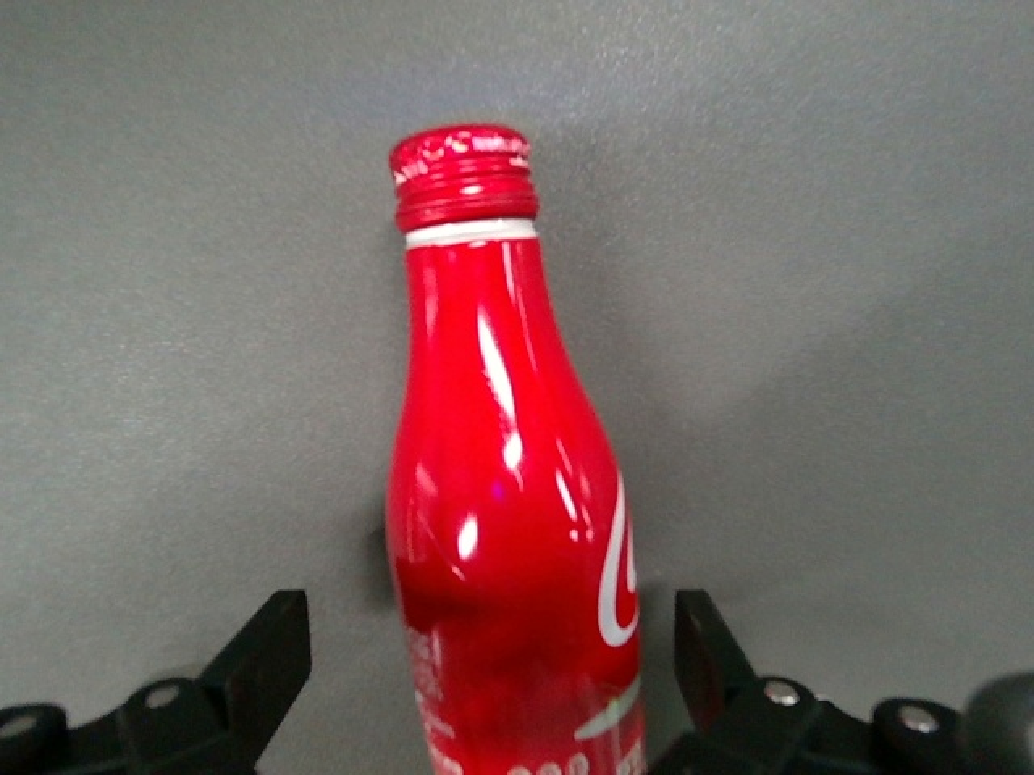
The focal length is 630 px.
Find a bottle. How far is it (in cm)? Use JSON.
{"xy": [508, 515], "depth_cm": 11.2}
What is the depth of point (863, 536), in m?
0.158
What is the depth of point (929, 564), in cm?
15.9
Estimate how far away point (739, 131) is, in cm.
14.3
